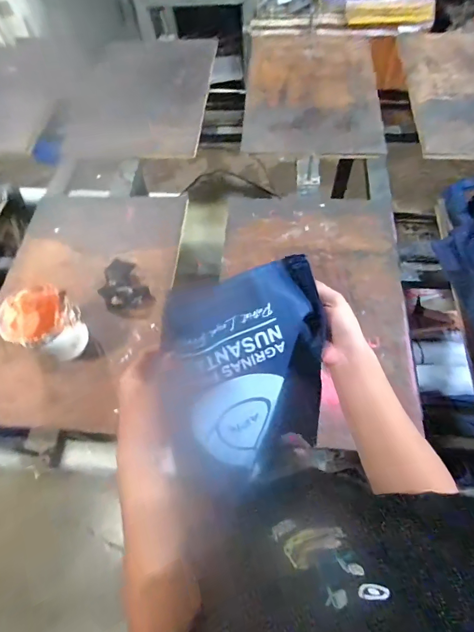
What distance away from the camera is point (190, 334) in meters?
0.395

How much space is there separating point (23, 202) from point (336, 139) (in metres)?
1.800

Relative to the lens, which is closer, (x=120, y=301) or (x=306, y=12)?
(x=120, y=301)

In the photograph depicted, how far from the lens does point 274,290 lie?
1.328 ft

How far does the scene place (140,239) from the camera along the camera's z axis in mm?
911

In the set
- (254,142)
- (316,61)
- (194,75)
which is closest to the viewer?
(254,142)

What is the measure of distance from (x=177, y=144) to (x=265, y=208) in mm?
1237

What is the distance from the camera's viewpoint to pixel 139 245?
0.913 meters

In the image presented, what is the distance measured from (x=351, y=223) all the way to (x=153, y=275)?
1.611 feet

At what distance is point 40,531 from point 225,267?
76.78 inches

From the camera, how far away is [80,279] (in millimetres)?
901

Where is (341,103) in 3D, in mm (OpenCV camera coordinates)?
(310, -628, 1092)

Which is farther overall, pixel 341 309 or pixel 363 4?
pixel 363 4

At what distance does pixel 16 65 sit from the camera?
1661 millimetres

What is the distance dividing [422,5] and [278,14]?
0.721 meters

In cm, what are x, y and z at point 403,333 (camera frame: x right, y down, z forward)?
(33.6, 3.5, 74.5)

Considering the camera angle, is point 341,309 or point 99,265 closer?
point 341,309

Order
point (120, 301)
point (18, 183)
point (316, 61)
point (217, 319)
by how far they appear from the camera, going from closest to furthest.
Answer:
point (217, 319)
point (120, 301)
point (316, 61)
point (18, 183)

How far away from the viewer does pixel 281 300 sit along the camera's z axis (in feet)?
1.348

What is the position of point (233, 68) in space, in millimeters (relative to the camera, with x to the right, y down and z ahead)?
(-24, -1648, 2460)

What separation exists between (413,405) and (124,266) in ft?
2.165

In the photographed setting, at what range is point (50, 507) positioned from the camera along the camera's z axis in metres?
1.971

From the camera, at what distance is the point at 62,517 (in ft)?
6.577
